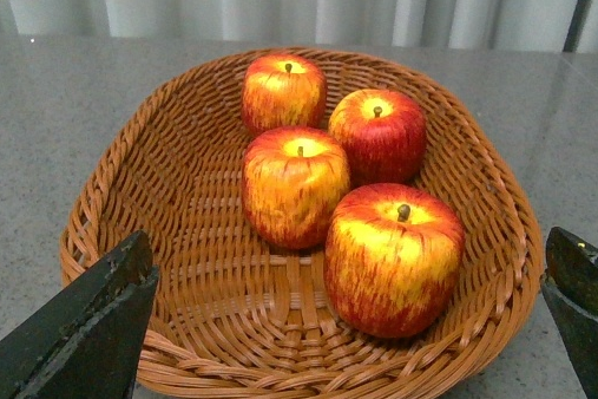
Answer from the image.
width of the apple at (393, 254) in scene (mm): 63
